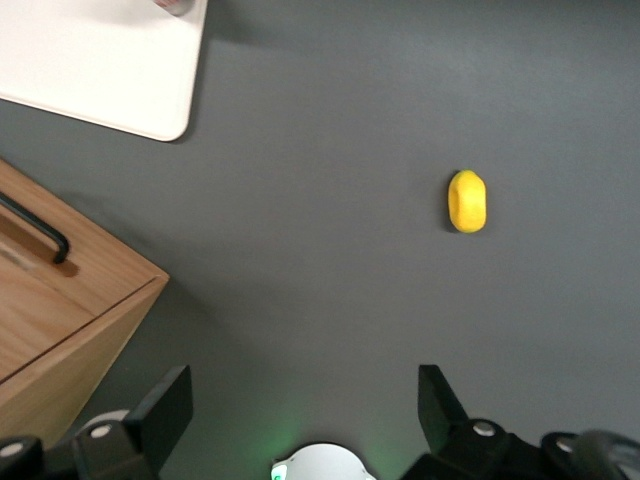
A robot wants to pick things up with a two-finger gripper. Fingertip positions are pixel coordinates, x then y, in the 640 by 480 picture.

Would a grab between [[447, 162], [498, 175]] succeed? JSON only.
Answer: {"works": false, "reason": "slips"}

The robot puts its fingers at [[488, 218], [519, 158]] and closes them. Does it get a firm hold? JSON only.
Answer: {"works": false, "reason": "misses"}

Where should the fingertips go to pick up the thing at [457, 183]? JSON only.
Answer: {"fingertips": [[450, 230], [482, 172]]}

